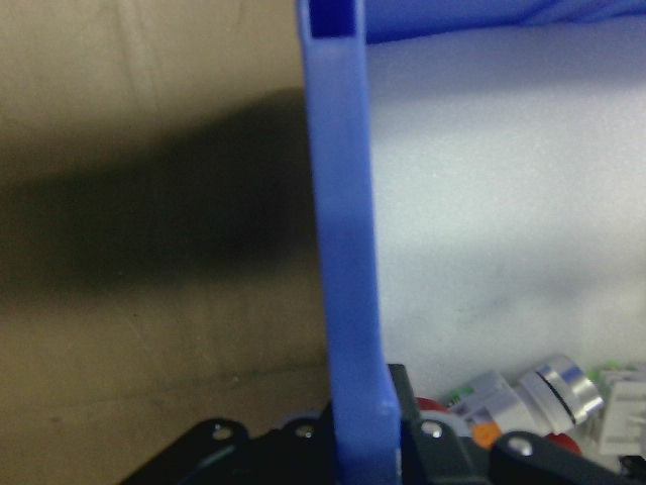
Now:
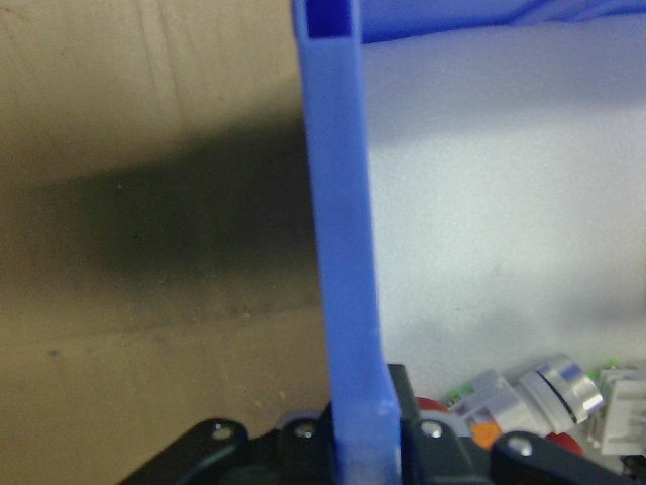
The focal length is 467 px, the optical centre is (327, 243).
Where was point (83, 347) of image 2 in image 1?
[83, 413]
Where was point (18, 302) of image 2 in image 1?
[21, 376]
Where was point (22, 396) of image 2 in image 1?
[24, 459]
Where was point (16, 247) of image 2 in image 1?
[19, 327]
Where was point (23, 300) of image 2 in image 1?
[26, 374]
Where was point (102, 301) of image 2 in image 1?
[101, 372]
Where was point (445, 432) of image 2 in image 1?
on the gripper
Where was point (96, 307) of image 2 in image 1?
[95, 378]
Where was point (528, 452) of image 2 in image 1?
on the gripper
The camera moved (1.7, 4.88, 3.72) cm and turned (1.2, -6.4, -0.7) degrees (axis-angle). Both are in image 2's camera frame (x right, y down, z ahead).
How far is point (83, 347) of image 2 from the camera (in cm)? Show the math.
Match in image 1: (83, 413)
Lens distortion: small
Without the rotation = (83, 413) rotated by (-1.2, 6.4, 0.7) degrees = (142, 413)
Parallax in y = 413 − 347 = 66 px
Pixels from centre = 413 − 243 = 170 px
Depth = (focal length × move down − pixels from centre × move ahead) ÷ parallax = (467 × 4.88 − 170 × 3.72) ÷ 66 = (2278.96 − 632.4) ÷ 66 = 1646.56 ÷ 66 = 24.9 cm
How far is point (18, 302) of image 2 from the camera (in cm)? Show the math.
Match in image 1: (21, 376)
Lens distortion: small
Without the rotation = (21, 376) rotated by (-1.2, 6.4, 0.7) degrees = (88, 375)
Parallax in y = 375 − 302 = 73 px
Pixels from centre = 375 − 243 = 132 px
Depth = (focal length × move down − pixels from centre × move ahead) ÷ parallax = (467 × 4.88 − 132 × 3.72) ÷ 73 = (2278.96 − 491.04) ÷ 73 = 1787.92 ÷ 73 = 24.5 cm
